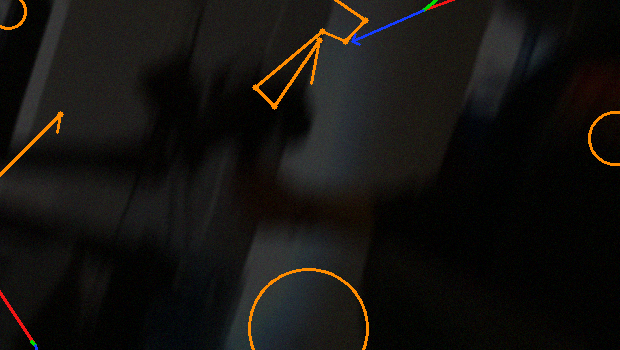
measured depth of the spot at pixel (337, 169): 9.6 feet
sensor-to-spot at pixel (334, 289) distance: 11.0 feet
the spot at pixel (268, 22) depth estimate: 12.1 feet
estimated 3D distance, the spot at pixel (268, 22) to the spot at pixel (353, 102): 3.1 feet
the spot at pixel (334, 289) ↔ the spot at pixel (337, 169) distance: 2.1 feet
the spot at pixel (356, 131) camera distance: 9.6 feet
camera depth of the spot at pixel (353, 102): 9.6 feet
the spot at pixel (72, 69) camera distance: 10.6 feet
